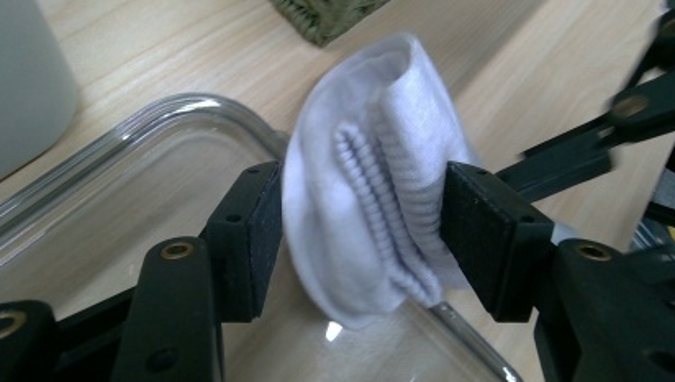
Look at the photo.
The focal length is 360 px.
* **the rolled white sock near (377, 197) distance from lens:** 3.7 in.
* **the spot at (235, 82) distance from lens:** 5.7 in.
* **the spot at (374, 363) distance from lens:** 5.3 in.
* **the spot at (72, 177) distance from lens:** 4.6 in.
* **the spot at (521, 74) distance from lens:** 8.1 in.
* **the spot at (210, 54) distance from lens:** 5.7 in.
